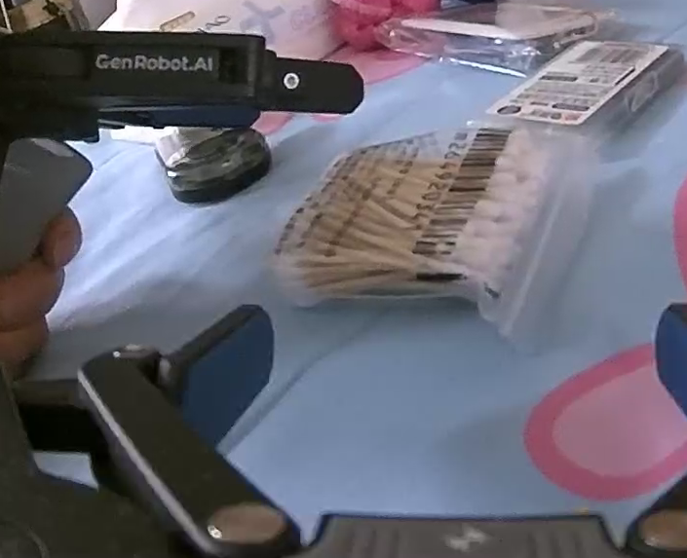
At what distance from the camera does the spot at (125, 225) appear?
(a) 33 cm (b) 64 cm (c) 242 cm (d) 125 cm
a
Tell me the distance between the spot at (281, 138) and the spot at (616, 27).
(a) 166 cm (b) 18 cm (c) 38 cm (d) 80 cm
b
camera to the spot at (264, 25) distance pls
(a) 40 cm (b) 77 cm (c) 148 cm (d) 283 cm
a
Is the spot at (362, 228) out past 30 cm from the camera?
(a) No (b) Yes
a
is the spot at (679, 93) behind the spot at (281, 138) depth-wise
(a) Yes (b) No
b
